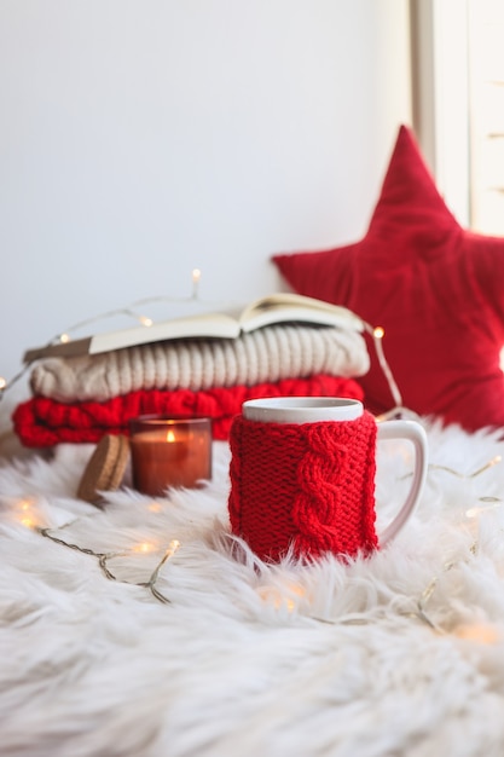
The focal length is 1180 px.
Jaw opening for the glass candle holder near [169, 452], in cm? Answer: Approximately 6.9 cm.
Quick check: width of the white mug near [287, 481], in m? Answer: Roughly 0.136 m.
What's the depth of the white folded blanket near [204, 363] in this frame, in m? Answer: Estimated at 1.112 m.
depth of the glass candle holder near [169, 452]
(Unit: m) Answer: The camera is 1.001 m from the glass candle holder near [169, 452].
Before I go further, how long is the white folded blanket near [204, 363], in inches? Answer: My estimate is 12.6 in.
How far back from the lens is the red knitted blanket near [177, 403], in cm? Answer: Approximately 110.2 cm.
